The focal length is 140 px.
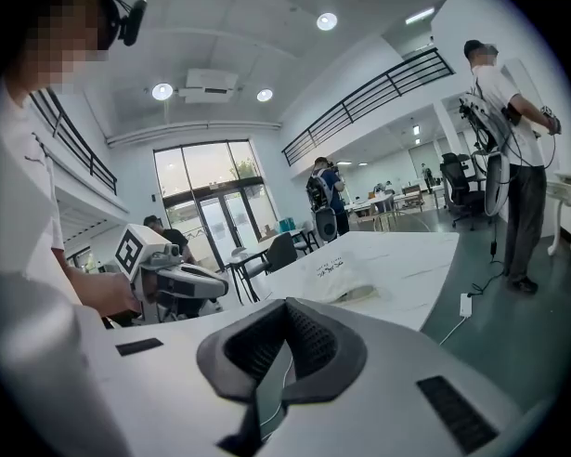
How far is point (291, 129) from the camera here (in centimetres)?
508.3

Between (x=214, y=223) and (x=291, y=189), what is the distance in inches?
131.99

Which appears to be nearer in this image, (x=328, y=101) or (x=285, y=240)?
(x=285, y=240)

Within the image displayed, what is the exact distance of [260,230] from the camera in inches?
202.04

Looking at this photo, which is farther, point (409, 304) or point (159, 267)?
point (409, 304)

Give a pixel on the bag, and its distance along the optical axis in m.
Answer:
[341,277], 0.421 m

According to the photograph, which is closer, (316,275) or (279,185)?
(316,275)

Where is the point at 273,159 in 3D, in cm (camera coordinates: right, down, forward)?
(-51.0, -290.3, 552.1)

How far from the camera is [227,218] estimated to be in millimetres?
4491

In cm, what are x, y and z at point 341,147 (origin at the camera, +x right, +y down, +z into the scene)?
(174.6, -256.4, 388.1)

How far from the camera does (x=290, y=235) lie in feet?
5.956

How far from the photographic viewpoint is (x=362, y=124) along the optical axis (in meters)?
3.118

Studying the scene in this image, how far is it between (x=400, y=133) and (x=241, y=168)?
5.876 meters

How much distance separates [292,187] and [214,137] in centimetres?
366.4

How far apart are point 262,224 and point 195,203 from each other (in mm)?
2408

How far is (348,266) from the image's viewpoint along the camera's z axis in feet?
1.499

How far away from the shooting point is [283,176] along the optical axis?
5689 millimetres

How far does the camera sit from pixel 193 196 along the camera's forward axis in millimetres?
3895
